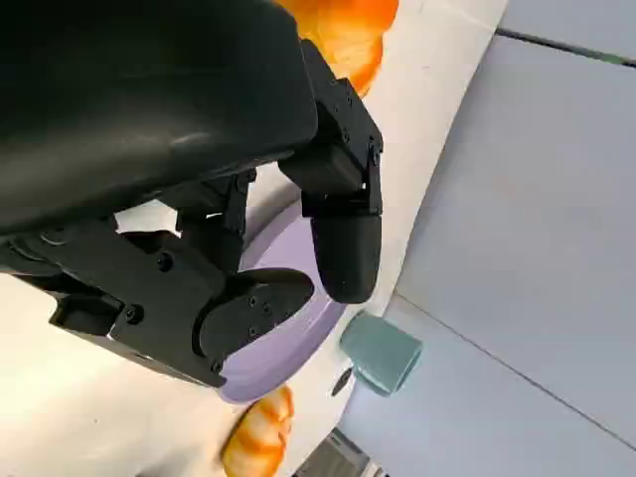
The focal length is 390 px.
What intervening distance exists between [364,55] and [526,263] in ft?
1.307

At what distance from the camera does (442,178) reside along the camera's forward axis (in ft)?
1.755

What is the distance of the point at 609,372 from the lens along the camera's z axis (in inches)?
18.28

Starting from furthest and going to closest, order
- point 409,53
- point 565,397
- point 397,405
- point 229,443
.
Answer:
point 397,405, point 565,397, point 229,443, point 409,53

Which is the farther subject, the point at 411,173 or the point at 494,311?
the point at 494,311

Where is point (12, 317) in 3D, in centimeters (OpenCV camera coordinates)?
(-12.2, 3.1, 15.2)

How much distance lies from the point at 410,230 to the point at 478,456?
1.244 ft

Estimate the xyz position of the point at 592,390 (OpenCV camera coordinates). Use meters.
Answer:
(0.335, 0.187, 0.481)

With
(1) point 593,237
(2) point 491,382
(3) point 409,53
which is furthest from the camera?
(2) point 491,382

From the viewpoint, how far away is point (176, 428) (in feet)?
0.971

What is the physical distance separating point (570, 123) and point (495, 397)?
0.388 metres

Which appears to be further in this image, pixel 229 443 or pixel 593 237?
pixel 593 237

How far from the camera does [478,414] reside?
594 millimetres

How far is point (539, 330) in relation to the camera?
0.506m

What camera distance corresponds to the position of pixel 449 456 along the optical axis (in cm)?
64.6

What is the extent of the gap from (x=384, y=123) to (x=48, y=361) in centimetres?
28.4

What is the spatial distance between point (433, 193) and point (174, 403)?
16.50 inches

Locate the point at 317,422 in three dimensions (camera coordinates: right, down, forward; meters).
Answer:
(-0.010, 0.310, 0.659)

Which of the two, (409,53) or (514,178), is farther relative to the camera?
(514,178)

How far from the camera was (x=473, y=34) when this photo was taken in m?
0.404

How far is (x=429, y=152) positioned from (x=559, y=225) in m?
0.176

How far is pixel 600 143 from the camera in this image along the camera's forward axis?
416 millimetres

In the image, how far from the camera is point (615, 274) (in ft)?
1.437
